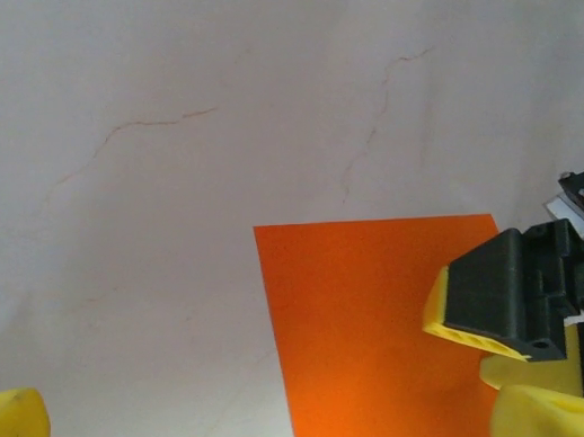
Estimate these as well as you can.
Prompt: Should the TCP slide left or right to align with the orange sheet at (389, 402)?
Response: Right.

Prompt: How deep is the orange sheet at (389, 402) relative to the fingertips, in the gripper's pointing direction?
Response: 0.125 m.

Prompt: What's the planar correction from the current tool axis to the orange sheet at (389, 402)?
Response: 0.073 m to the right, 0.124 m down.

